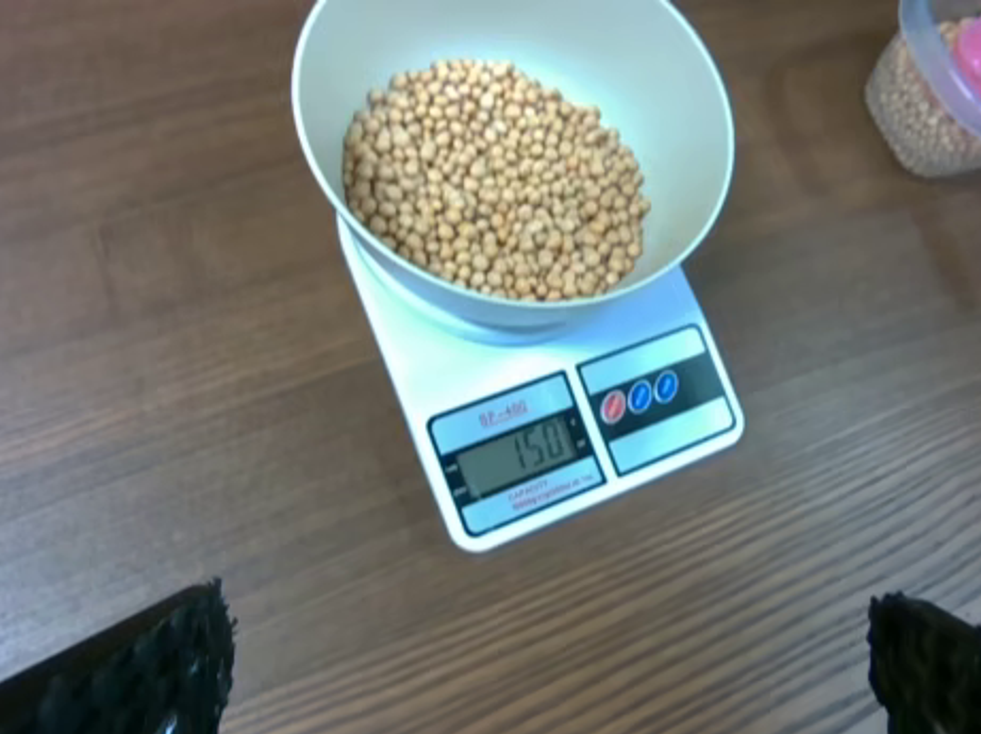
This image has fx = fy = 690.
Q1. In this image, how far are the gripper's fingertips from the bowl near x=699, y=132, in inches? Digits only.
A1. 9.9

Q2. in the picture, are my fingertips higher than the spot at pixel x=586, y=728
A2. yes

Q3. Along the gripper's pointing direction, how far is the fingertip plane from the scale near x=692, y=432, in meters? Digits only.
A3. 0.217

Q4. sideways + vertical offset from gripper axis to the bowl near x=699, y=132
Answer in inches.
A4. 2.2 right, 1.5 up

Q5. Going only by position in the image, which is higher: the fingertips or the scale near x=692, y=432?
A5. the scale near x=692, y=432

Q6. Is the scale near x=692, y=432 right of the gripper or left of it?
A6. right

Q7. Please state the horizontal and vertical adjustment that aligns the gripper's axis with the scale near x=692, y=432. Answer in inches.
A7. 2.3 right, 3.7 down

